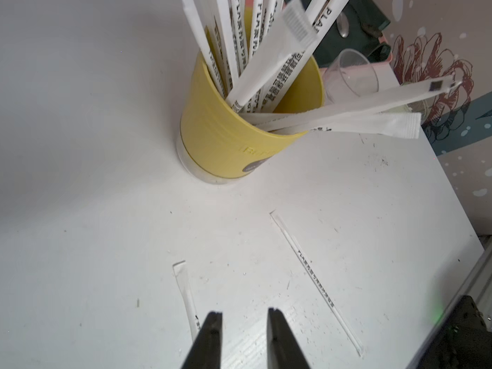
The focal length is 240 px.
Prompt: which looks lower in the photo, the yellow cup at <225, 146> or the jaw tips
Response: the jaw tips

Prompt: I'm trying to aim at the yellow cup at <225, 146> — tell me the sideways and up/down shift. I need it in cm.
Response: left by 1.8cm and up by 2.3cm

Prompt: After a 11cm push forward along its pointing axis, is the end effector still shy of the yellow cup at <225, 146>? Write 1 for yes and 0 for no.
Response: 1

